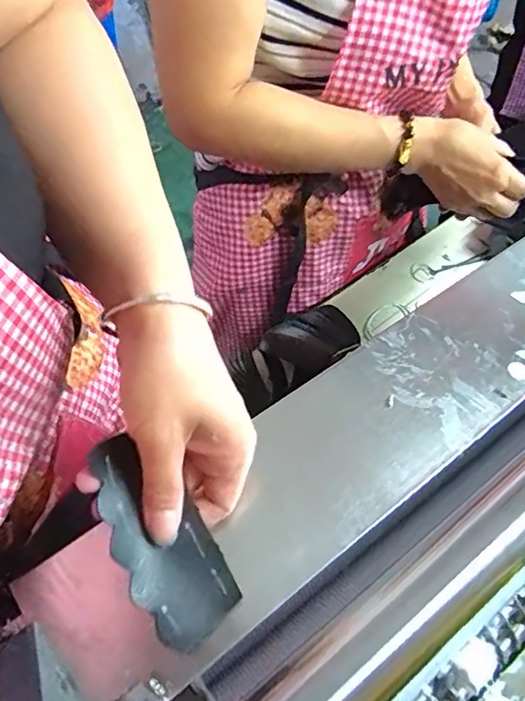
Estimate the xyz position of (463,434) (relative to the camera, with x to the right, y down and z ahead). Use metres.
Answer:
(0.133, 0.056, 0.348)

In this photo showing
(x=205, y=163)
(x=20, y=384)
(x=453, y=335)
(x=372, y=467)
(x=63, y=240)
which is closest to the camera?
(x=20, y=384)

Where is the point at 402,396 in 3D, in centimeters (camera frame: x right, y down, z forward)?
(9.6, 3.2, 36.1)

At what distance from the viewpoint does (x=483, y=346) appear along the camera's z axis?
1.272 feet

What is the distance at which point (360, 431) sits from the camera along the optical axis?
345 millimetres

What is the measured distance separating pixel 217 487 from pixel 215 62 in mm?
333

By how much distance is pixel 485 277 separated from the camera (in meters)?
0.430

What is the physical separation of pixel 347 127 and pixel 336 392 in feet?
0.825

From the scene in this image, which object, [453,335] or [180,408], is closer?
[180,408]

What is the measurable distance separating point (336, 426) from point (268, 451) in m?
0.049

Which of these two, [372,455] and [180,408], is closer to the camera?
[180,408]

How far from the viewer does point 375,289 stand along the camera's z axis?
666mm

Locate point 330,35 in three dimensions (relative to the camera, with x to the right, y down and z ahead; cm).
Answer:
(5.7, -26.6, 44.4)

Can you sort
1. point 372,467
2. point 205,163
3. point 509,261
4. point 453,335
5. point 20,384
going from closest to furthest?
point 20,384, point 372,467, point 453,335, point 509,261, point 205,163

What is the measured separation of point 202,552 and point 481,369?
0.757ft

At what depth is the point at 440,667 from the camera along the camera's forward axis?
29.7 cm

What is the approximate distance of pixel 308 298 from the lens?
675 millimetres

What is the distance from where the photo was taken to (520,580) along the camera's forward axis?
0.325 m

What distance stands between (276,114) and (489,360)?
0.269 metres

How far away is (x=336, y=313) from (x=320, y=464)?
0.989ft

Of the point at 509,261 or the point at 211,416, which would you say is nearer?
the point at 211,416

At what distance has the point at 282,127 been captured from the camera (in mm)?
456

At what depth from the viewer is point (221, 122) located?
0.456 m
